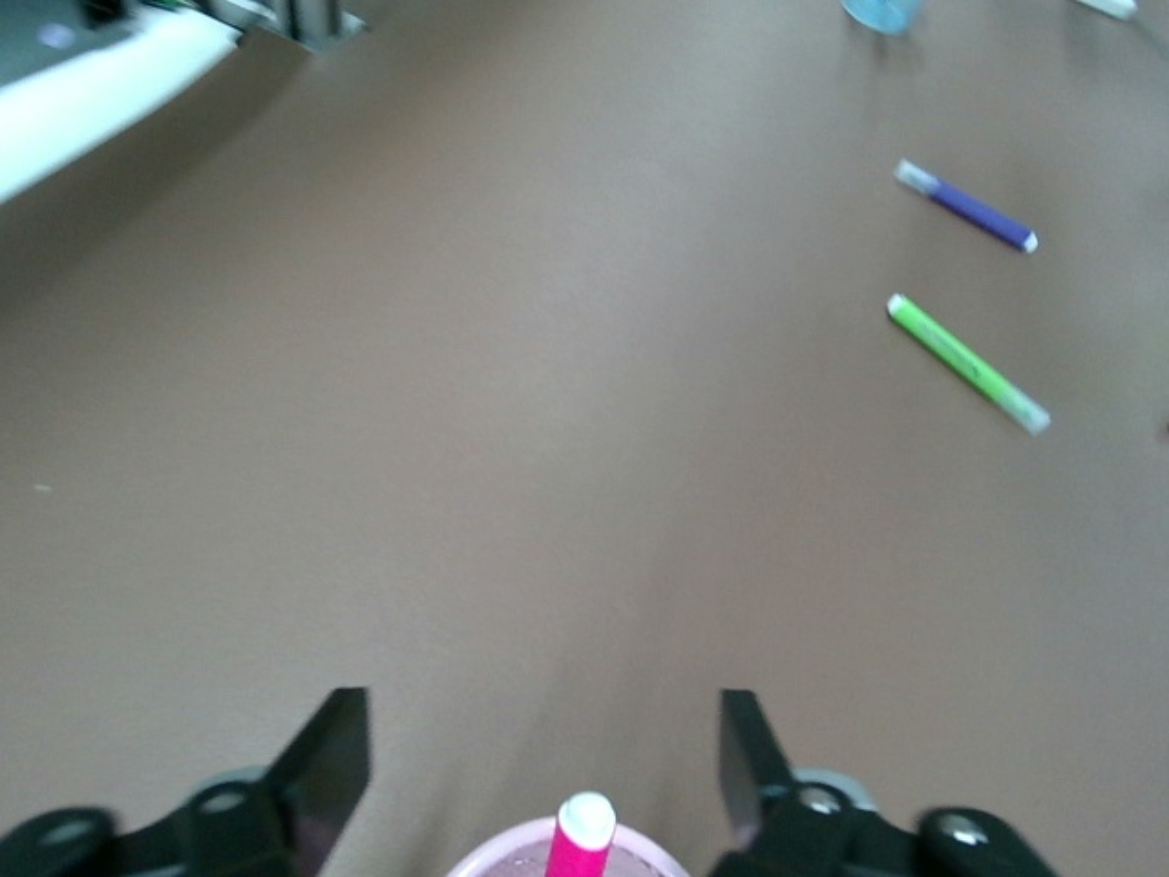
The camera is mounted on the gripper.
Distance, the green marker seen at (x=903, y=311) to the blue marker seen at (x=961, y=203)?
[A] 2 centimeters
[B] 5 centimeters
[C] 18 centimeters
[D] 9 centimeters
C
